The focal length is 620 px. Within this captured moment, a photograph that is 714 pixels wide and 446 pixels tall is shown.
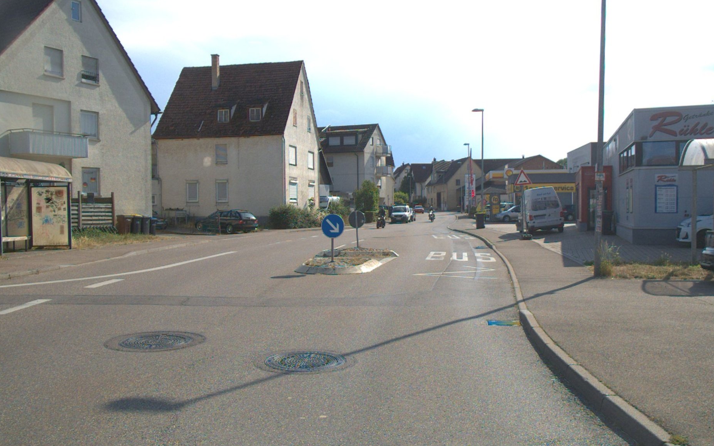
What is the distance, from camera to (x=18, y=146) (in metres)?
27.5

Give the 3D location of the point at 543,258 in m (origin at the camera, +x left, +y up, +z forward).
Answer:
(-5.95, -1.07, 19.91)

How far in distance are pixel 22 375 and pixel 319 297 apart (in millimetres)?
5923

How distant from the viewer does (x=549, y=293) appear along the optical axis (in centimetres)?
1178

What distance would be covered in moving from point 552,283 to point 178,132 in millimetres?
39737

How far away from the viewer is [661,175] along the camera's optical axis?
2252cm

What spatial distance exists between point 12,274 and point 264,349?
930 centimetres

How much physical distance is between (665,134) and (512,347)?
59.7 feet

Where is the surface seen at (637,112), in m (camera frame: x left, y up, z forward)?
(-10.19, 3.83, 22.68)

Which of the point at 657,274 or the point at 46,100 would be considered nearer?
the point at 657,274

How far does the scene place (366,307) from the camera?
10316 millimetres

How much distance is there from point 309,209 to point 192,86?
13.6m

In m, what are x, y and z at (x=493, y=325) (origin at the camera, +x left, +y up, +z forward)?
(-1.90, -1.36, 8.75)

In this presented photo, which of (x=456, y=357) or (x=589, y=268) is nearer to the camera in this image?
(x=456, y=357)

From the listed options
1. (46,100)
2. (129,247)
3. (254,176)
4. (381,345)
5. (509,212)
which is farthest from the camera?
(509,212)

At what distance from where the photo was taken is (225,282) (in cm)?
1343

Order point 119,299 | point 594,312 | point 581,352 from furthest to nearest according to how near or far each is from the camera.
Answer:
point 119,299
point 594,312
point 581,352

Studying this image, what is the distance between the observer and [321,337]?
7.85 meters

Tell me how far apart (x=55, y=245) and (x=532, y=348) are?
17985 millimetres

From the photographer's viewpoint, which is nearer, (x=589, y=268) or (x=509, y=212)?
(x=589, y=268)

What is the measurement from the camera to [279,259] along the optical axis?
19371mm

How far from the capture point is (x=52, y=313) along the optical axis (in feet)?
30.7

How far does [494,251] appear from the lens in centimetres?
2432
